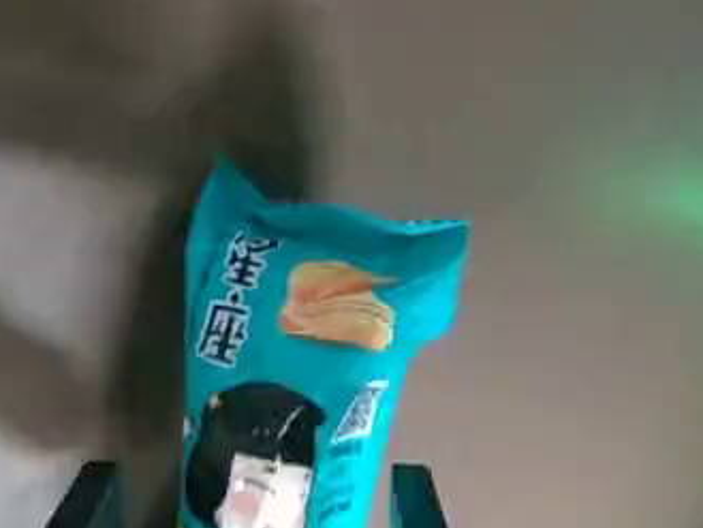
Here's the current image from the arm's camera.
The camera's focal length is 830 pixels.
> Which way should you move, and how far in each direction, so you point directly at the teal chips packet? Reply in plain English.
1.0 cm to the right and 3.8 cm up, then it's aligned.
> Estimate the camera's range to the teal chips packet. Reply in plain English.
Depth: 14.9 cm.
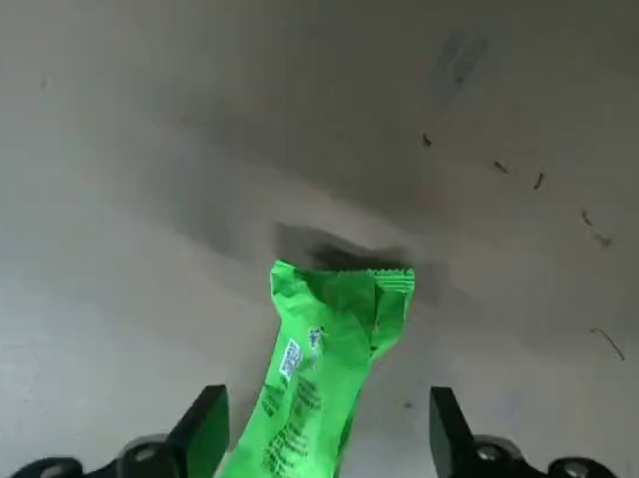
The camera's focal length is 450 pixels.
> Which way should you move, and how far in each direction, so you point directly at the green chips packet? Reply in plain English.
0.4 cm to the right and 2.3 cm up, then it's aligned.
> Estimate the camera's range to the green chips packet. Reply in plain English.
Depth: 17.2 cm.
